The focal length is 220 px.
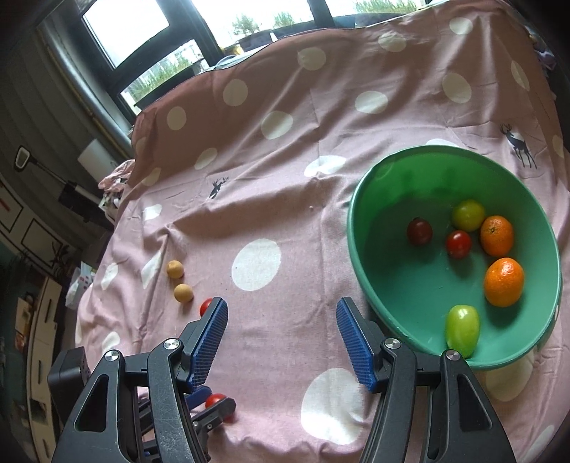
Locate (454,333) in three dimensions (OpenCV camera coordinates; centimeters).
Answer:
(13.3, 7.0, 12.3)

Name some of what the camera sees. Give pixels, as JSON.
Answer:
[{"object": "green bowl", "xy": [388, 303]}]

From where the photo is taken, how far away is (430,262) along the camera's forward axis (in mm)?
183

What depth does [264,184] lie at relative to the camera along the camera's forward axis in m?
0.314

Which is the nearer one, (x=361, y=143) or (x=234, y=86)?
(x=361, y=143)

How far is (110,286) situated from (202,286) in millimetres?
263

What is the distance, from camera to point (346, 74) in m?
0.347

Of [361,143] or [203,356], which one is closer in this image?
[203,356]

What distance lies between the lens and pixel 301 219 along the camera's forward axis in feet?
0.869

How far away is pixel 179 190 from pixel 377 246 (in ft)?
1.383

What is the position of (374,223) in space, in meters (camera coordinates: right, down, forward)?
(0.088, -0.020, 0.201)

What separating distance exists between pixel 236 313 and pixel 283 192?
0.156 m

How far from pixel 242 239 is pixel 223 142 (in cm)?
30.2

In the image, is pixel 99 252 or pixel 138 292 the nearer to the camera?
pixel 138 292

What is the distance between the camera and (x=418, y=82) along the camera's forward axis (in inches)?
11.35

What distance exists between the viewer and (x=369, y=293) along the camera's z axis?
118 mm

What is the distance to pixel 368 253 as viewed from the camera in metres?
0.193

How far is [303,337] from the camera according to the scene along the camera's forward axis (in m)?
0.191
